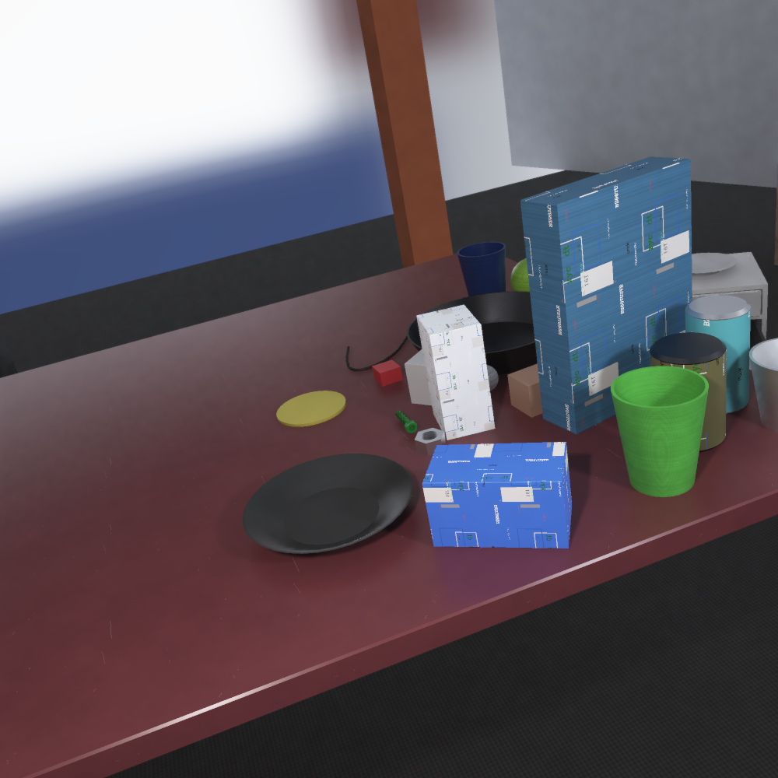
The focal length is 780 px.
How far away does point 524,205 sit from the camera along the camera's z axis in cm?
82.4

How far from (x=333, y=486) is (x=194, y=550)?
16.4cm

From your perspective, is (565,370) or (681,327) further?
(681,327)

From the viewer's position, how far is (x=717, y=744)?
1.354 meters

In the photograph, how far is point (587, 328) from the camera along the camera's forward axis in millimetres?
853

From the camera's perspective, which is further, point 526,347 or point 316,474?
point 526,347

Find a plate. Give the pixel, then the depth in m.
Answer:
[327, 503], 0.849 m

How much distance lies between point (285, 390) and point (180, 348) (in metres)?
0.341

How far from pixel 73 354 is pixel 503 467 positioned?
3.627 metres

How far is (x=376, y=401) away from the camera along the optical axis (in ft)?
3.501

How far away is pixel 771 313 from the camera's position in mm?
2895

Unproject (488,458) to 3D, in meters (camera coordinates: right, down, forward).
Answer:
(0.095, 0.066, 0.740)

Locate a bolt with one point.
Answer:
(407, 422)

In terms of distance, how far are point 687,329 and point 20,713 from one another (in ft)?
2.464

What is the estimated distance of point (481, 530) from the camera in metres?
0.731

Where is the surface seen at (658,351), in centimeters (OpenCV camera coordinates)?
(27.7, -3.9, 80.1)

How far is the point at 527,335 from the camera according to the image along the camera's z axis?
1.168m

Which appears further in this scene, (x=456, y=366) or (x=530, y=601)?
(x=456, y=366)

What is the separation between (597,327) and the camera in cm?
86.1
